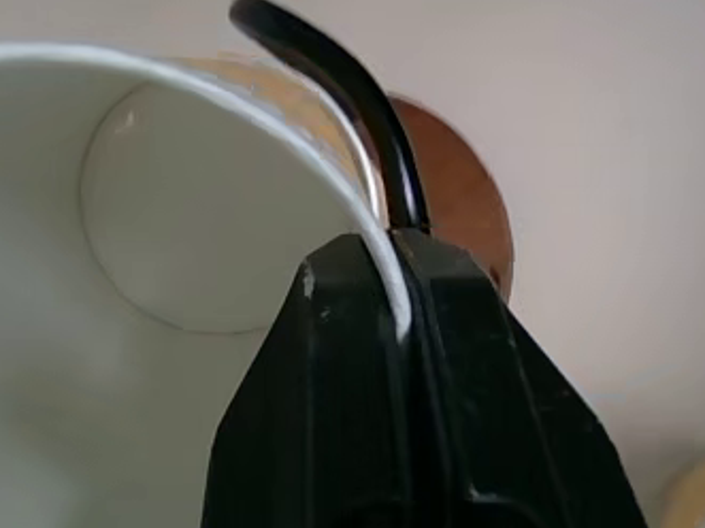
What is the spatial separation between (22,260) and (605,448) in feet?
0.32

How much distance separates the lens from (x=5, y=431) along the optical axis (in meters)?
0.11

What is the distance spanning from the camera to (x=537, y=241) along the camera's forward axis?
26.0 cm

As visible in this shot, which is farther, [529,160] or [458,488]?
[529,160]

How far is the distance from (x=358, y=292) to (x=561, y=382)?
19 mm

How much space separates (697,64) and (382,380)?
0.22m

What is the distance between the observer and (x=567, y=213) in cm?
25.8

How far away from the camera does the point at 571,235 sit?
25.8 centimetres

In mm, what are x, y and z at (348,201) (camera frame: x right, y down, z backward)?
(0, -6, -81)

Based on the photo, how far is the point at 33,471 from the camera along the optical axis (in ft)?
0.37

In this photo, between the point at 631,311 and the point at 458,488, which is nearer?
the point at 458,488

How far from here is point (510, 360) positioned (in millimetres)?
71

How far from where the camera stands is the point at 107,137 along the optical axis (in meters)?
0.14

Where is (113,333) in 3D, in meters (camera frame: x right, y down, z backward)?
(-0.042, 0.012, -0.148)

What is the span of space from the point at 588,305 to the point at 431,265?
0.19 metres

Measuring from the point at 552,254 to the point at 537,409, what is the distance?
197mm

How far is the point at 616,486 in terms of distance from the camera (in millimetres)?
65

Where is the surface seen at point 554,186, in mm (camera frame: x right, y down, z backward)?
(61, -24, -259)

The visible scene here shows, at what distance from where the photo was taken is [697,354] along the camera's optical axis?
249 millimetres

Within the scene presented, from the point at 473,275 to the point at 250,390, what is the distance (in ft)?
0.08
